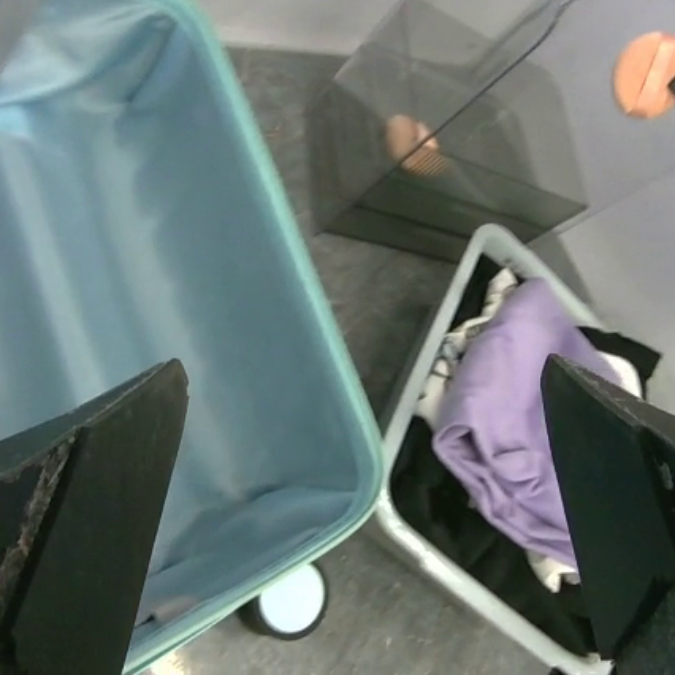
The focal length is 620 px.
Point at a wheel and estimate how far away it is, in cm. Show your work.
Location: (289, 610)
Opposite edges: (256, 633), (327, 582)
Apparent size = √((327 - 256)² + (633 - 582)²) = 87 px
Physical size ≈ 5.5 cm
Distance = focal length × physical size / apparent size = 620 × 5.5 / 87 = 39.2 cm
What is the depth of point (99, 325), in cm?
43.8
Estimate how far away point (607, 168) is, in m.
0.89
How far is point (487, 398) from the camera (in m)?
0.47
